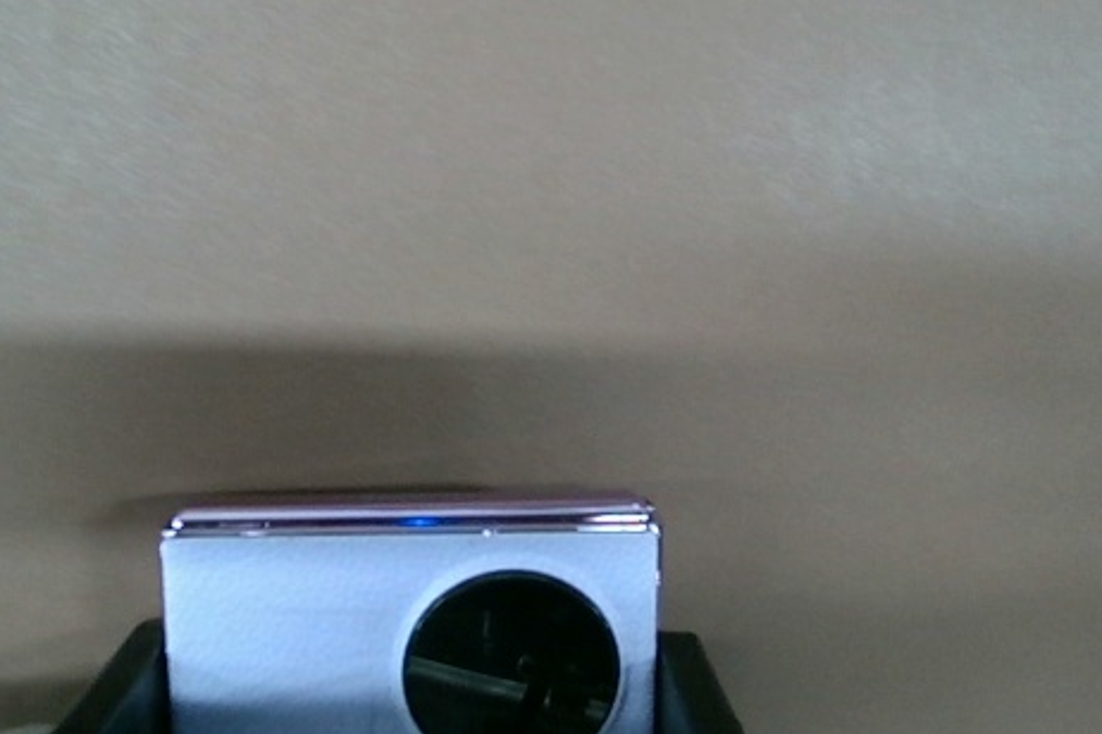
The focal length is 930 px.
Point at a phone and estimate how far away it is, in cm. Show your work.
Position in the image: (411, 673)
Endpoints: (170, 682), (654, 682)
Size in the image = 654 - 170 = 484 px
True size ≈ 7.1 cm
Distance from the camera = focal length * true size / size in the image = 930 * 7.1 / 484 = 13.6 cm
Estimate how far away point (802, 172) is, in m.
0.180
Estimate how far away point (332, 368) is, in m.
0.157
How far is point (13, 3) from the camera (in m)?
0.138
